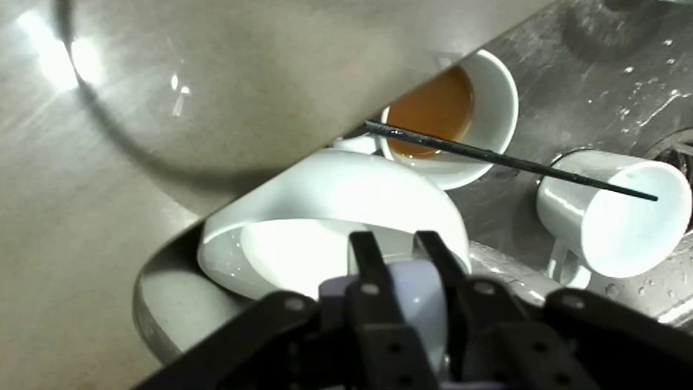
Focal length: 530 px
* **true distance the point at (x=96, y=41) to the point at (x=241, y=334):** 4 inches
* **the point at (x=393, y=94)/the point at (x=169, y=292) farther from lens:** the point at (x=169, y=292)
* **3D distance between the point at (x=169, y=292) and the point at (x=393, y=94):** 6 inches
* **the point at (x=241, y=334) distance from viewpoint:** 4 inches
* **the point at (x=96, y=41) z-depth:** 6 inches
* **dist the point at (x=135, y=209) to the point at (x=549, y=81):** 13 inches
